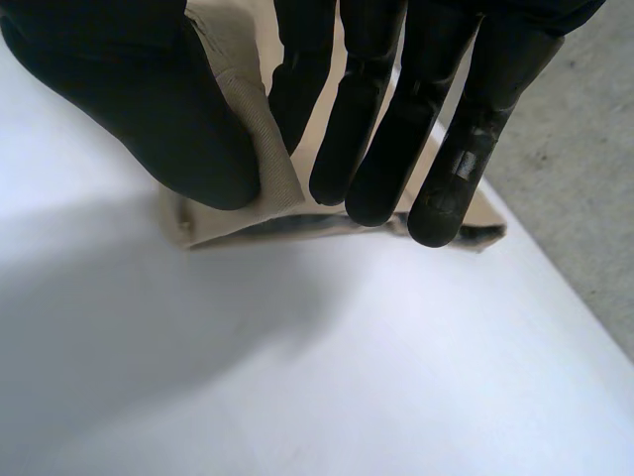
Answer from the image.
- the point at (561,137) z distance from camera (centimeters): 52
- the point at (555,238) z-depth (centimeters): 55
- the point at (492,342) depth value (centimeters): 29
